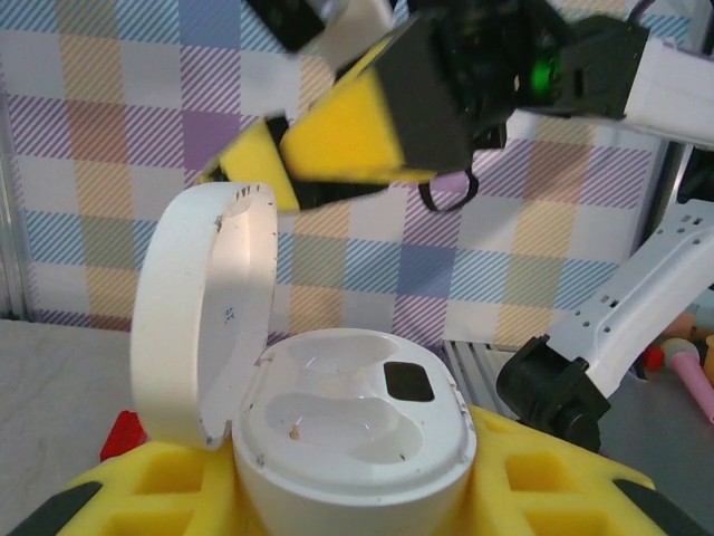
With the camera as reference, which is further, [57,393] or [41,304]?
[41,304]

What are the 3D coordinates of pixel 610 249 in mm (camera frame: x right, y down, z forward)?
(419, -32, 699)

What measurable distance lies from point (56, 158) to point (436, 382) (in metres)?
0.794

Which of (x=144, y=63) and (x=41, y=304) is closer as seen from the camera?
(x=144, y=63)

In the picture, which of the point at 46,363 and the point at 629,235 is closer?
the point at 46,363

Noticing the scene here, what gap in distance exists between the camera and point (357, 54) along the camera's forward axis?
23.8cm

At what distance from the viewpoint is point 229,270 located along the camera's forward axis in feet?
0.281

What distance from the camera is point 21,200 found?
2.309ft

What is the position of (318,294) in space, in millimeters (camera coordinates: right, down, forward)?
(-54, 41, 737)

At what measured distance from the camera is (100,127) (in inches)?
26.25

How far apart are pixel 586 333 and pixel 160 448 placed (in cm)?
40.2

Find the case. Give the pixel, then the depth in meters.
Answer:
(351, 420), 0.068 meters

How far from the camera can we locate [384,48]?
15.5 cm

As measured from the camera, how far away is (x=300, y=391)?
0.241ft

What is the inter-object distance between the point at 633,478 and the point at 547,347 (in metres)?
0.379

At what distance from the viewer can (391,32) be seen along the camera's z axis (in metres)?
0.174

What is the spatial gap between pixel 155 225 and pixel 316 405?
0.720 meters

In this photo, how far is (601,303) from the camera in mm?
400
